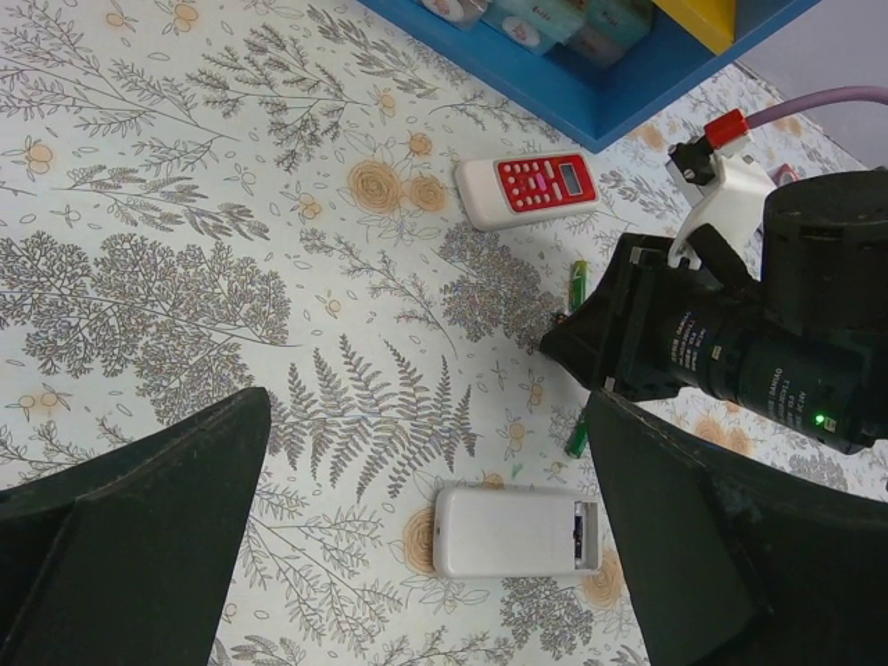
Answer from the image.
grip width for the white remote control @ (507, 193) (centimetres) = 5.4
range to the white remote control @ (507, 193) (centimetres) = 40.9
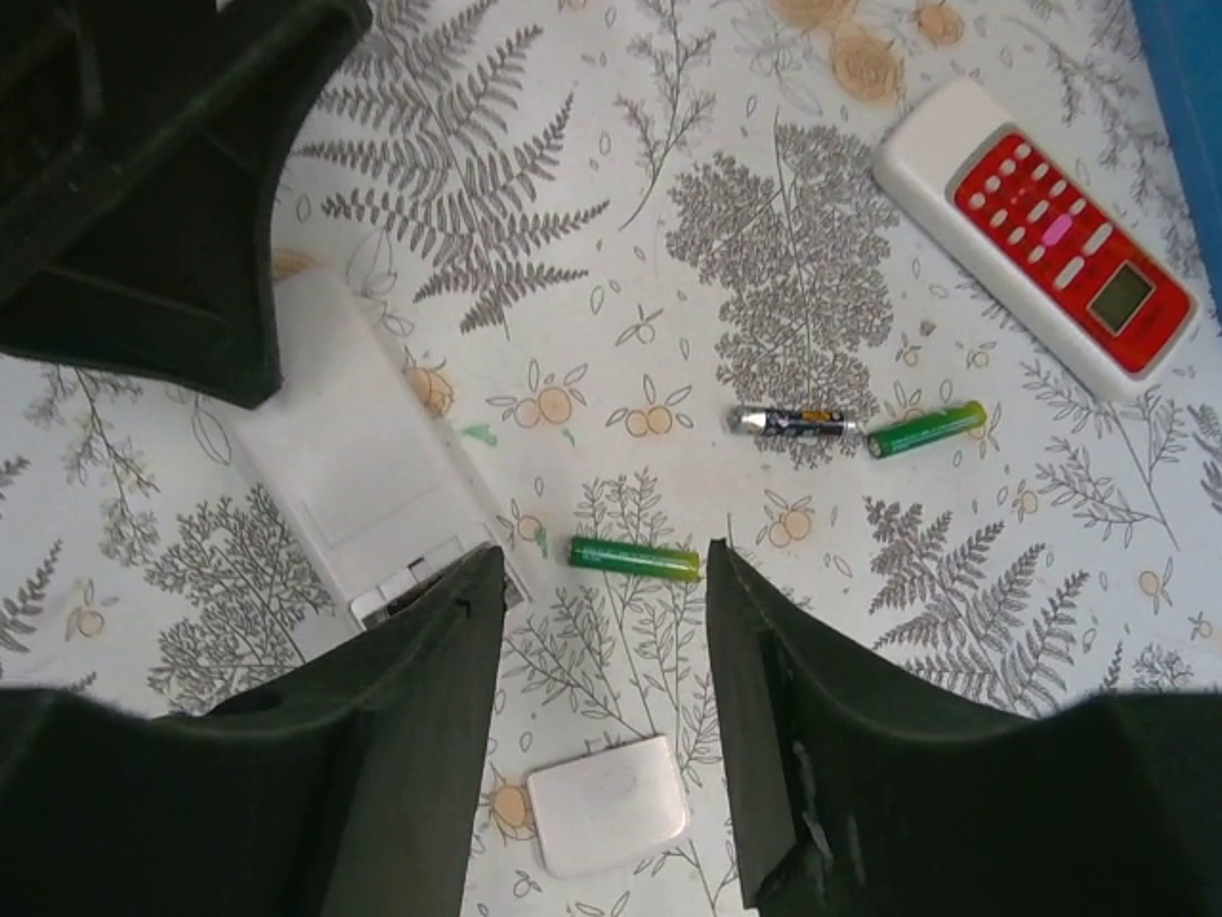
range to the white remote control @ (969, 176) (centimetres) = 27.2
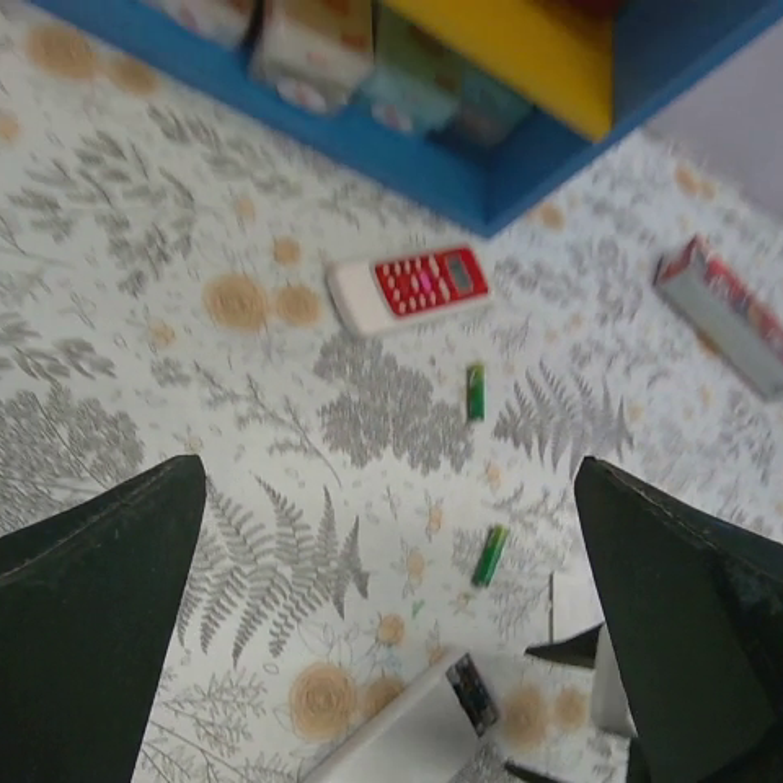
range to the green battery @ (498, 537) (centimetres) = 43.7
